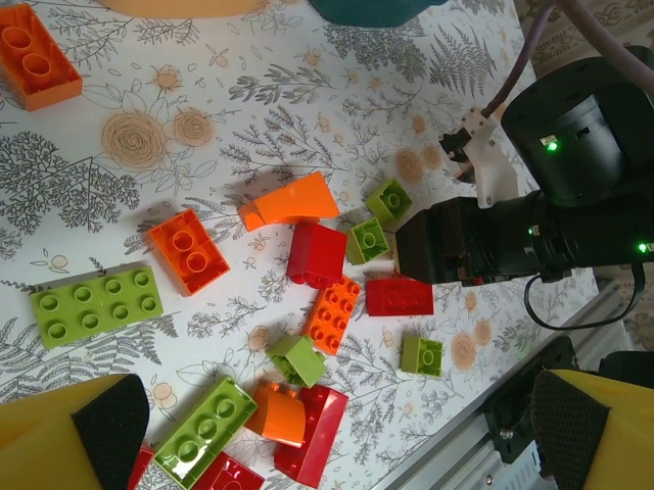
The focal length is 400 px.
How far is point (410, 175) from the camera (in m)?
0.413
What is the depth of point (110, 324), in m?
0.231
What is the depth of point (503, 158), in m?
0.318
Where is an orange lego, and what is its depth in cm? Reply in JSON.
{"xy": [333, 314], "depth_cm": 32.0}
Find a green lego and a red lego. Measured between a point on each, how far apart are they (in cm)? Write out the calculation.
Green lego: at (97, 304), depth: about 22.9 cm
Red lego: at (317, 254), depth: about 29.6 cm
Difference in the image plane: about 12.8 cm
Depth difference = 29.6 - 22.9 = 6.7 cm
Total distance = sqrt(difference in the image plane^2 + depth difference^2) = sqrt(12.8^2 + 6.7^2) = 14.4 cm
